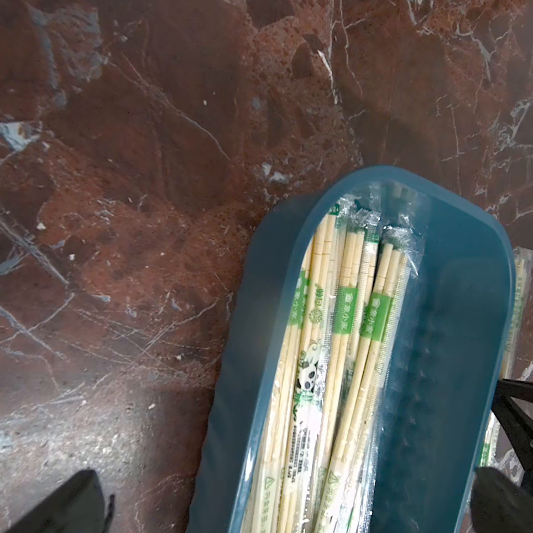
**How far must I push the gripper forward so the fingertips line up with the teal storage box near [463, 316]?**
14 cm

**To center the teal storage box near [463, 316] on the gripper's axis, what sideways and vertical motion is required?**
right by 12 cm, then down by 4 cm

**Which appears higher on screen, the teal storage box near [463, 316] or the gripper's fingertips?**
the teal storage box near [463, 316]

